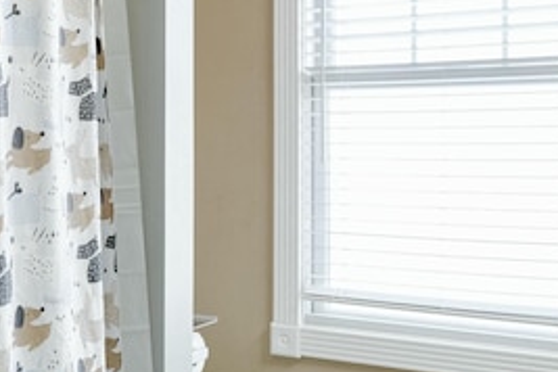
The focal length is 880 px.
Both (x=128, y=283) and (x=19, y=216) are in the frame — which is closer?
(x=19, y=216)

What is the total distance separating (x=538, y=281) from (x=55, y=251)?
1594 millimetres

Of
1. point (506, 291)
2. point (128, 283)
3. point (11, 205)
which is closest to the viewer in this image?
point (11, 205)

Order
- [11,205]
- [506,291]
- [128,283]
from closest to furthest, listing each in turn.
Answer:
1. [11,205]
2. [128,283]
3. [506,291]

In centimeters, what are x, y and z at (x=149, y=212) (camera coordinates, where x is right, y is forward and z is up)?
(-25, 171, -5)

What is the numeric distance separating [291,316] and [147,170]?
1.28 m

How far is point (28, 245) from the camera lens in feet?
4.51

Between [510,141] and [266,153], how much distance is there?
0.76m

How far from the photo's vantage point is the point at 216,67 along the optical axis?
9.71ft

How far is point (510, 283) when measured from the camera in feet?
8.51

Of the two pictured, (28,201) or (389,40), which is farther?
(389,40)

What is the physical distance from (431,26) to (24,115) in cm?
160

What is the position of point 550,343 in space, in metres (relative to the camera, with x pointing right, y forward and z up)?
(0.74, 2.55, -0.43)

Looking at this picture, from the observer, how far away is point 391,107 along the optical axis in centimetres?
273

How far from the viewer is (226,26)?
9.65 ft

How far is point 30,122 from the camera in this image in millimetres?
1368

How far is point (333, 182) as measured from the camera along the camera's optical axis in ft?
9.30

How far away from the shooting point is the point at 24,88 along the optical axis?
1.36 meters

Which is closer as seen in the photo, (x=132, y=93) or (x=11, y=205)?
(x=11, y=205)

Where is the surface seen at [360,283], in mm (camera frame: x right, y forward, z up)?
(248, 2804, -300)

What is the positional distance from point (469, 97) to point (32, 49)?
62.0 inches

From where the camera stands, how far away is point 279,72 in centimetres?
285

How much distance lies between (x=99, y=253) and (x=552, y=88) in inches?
59.7
